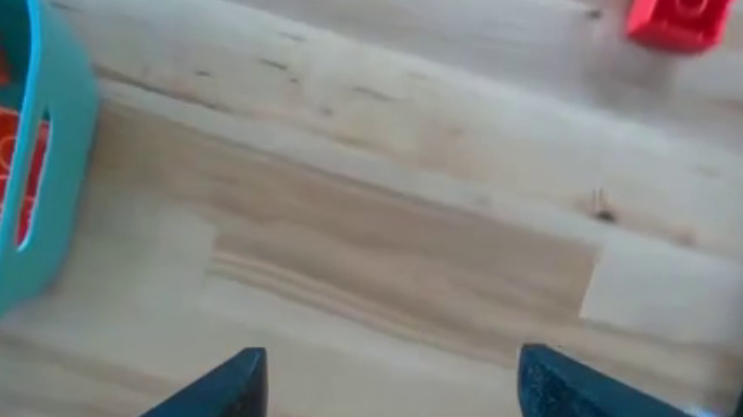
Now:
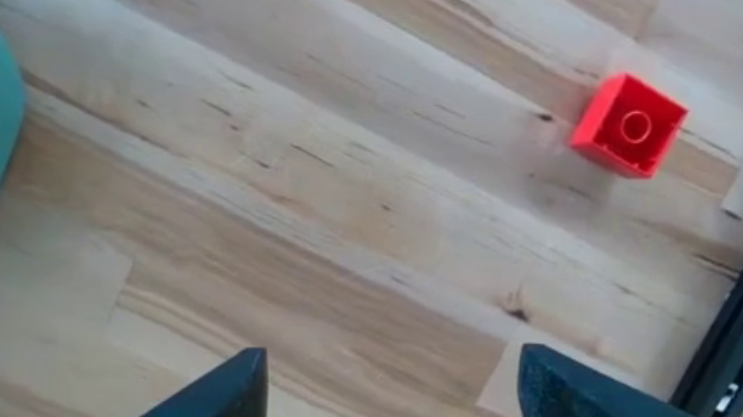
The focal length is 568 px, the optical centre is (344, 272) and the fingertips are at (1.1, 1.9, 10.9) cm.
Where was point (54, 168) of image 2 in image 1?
[132, 150]
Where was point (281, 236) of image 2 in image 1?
[355, 178]
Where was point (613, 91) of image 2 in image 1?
out of view
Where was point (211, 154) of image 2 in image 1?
[276, 110]
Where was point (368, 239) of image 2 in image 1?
[442, 166]
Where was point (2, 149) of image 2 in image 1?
[84, 140]
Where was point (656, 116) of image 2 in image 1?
out of view
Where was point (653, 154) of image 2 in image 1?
[716, 20]
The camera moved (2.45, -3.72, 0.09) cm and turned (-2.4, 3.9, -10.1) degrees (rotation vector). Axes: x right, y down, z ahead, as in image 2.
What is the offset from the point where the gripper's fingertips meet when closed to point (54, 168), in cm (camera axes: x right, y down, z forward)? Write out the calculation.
Match in image 1: (132, 150)
Lens distortion: small
With the camera's turn undone = (132, 150) rotated by (2.4, -3.9, 10.1) degrees = (112, 81)
Parallax in y = 81 - 168 = -87 px
Pixels from centre = 81 - 272 = -191 px
Depth = (focal length · move down - pixels from centre · move ahead) / parallax = (568 · (-3.72) - (-191) · 0.09) / (-87) = (-2112.96 - (-17.19)) / (-87) = -2095.77 / (-87) = 24.1 cm
Right of the camera = (x - centre x) · depth / focal length = (54 - 344) · 24.1 / 568 = -12.3 cm
Down from the camera = (y - centre y) · depth / focal length = (168 - 272) · 24.1 / 568 = -4.4 cm
Offset = (right, down, depth) - fingertips = (-12.3, -4.4, 24.1) - (1.1, 1.9, 10.9) = (-13.4, -6.3, 13.2) cm
Between the fingers? no
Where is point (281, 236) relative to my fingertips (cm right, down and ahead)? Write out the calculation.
Match in image 1: (355, 178)
Lens distortion: small
With the camera's turn undone = (355, 178) rotated by (2.4, -3.9, 10.1) degrees = (335, 153)
Parallax in y = 153 - 236 = -83 px
Pixels from centre = 153 - 272 = -119 px
Depth = (focal length · move down - pixels from centre · move ahead) / parallax = (568 · (-3.72) - (-119) · 0.09) / (-83) = (-2112.96 - (-10.71)) / (-83) = -2102.25 / (-83) = 25.3 cm
Right of the camera = (x - centre x) · depth / focal length = (281 - 344) · 25.3 / 568 = -2.8 cm
Down from the camera = (y - centre y) · depth / focal length = (236 - 272) · 25.3 / 568 = -1.6 cm
Offset = (right, down, depth) - fingertips = (-2.8, -1.6, 25.3) - (1.1, 1.9, 10.9) = (-3.9, -3.5, 14.4) cm
Between the fingers? no
